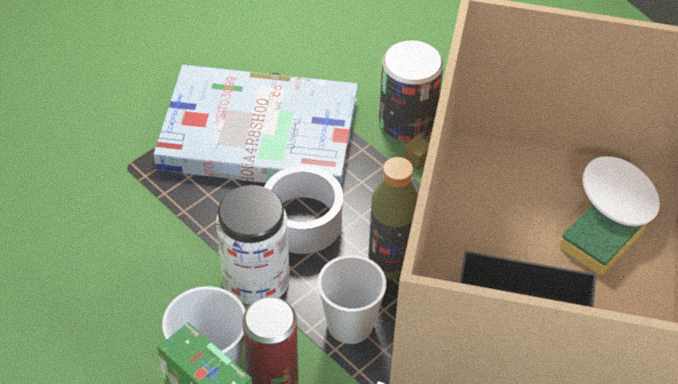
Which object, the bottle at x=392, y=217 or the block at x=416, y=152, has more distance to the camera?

The block is more distant.

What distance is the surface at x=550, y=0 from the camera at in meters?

About 1.59 meters.

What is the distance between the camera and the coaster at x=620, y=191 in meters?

The camera is 1.31 meters from the coaster at x=620, y=191.

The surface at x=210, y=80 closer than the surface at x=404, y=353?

No.

